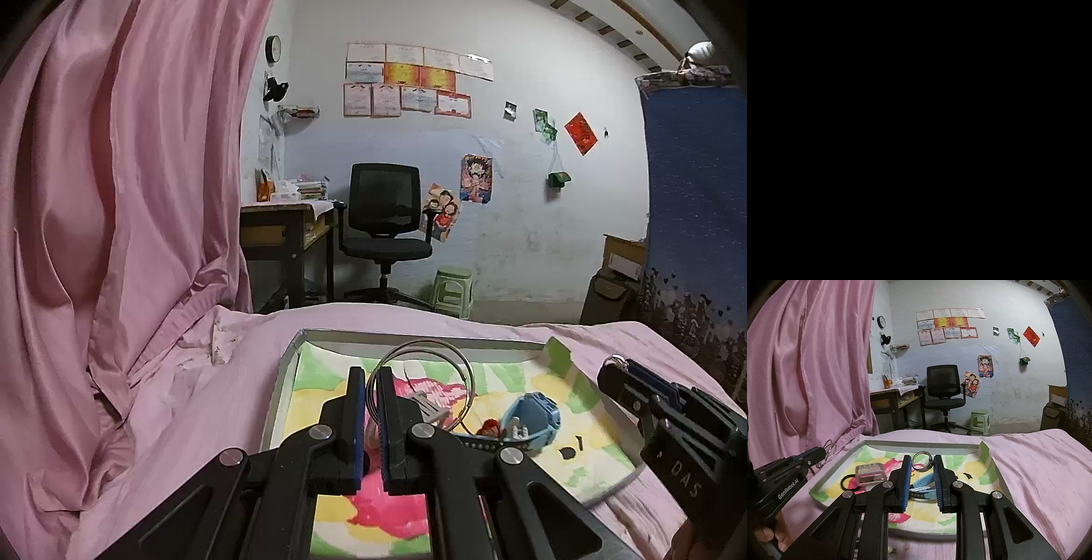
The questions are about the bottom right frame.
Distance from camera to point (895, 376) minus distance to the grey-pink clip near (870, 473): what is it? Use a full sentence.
The extra depth of point (895, 376) over the grey-pink clip near (870, 473) is 165.9 cm.
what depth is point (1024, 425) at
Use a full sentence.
Along the camera's viewing axis, point (1024, 425) is 177.4 cm out.
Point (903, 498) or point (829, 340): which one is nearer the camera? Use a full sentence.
Looking at point (903, 498) and point (829, 340), the camera sits closer to point (903, 498).
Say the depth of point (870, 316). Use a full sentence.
The camera sees point (870, 316) at a depth of 89.2 cm.
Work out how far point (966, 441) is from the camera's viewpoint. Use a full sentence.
Point (966, 441) lies at roughly 45.3 cm from the camera.
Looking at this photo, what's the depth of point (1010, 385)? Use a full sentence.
Seen from the camera, point (1010, 385) lies at a depth of 167.7 cm.
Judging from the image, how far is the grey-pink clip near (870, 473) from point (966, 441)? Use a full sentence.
Measured point to point, the grey-pink clip near (870, 473) and point (966, 441) are 35.2 cm apart.
